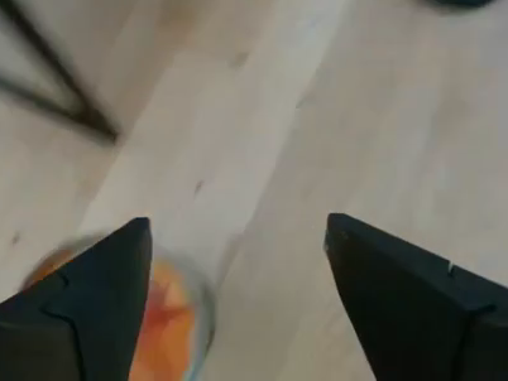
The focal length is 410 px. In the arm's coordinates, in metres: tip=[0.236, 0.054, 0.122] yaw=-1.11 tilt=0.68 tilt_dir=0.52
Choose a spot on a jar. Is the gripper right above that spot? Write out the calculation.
Jar: at (169, 310)
Spot straight below the gripper: (227, 266)
Offset right in the picture ≈ -0.032 m
Offset up in the picture ≈ -0.024 m
Picture right, in the arm's axes = (cos(yaw), sin(yaw)) = (cos(-1.11), sin(-1.11)) = (0.445, -0.896)
Picture up, in the arm's axes = (-sin(yaw), cos(yaw)) = (0.896, 0.445)
Move = offset right * picture right + offset up * picture up = -0.032 * (0.445, -0.896) + (-0.024) * (0.896, 0.445) = (-0.036, 0.018) m
Goal = tip + move = (0.236, 0.054) + (-0.036, 0.018) = (0.200, 0.072) m
Distance to move = sqrt((-0.036)^2 + 0.018^2) = 0.040 m
Lined up (within 0.02 m)? 0.040 >= 0.02, so no
